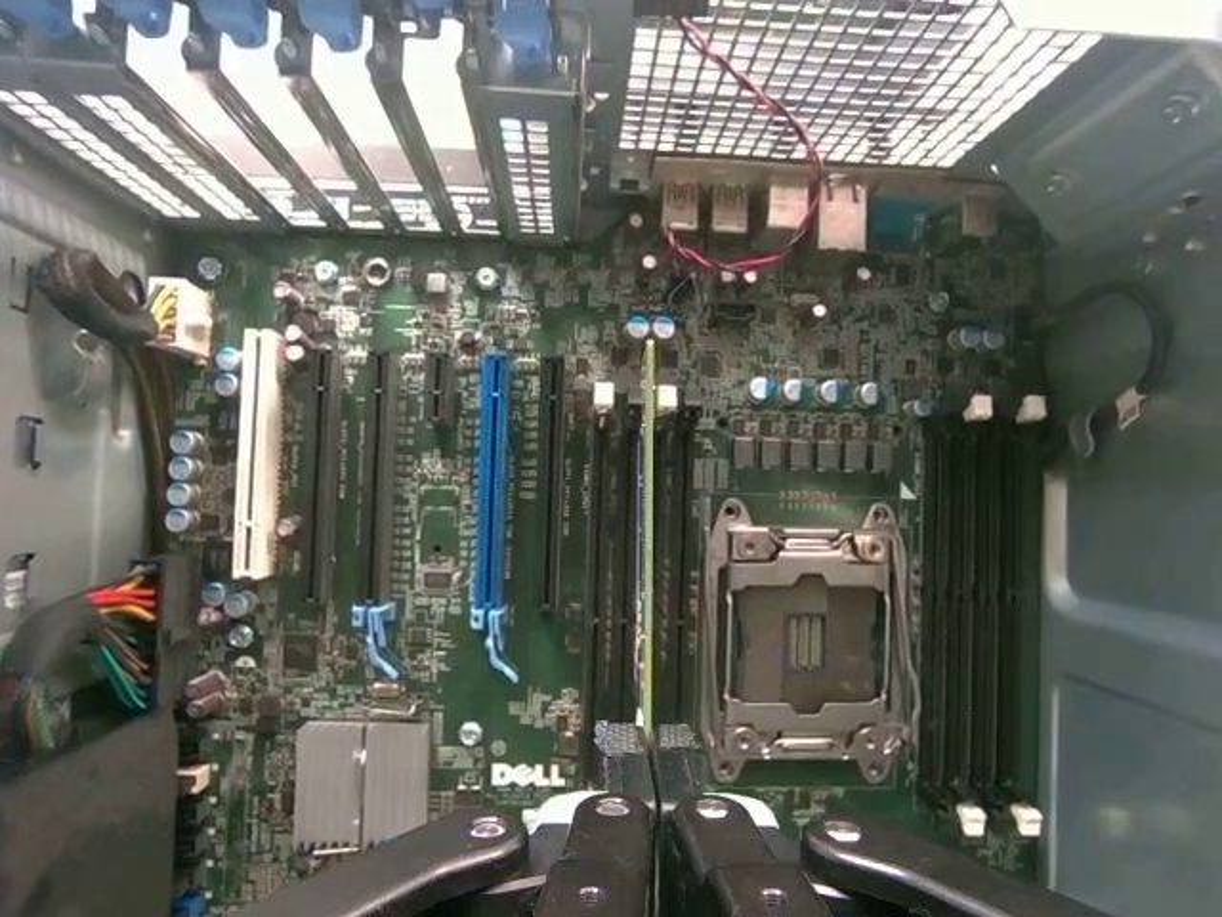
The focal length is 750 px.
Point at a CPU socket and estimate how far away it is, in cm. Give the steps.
Pixel: (802, 639)
Endpoints: (801, 758), (804, 527)
Apparent size = √((804 − 801)² + (758 − 527)²) = 231 px
True size ≈ 8.4 cm
Depth = focal length × true size ÷ apparent size = 750 × 8.4 ÷ 231 = 27.3 cm
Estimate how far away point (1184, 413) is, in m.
0.23
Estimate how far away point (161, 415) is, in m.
0.27
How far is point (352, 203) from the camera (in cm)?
24.8
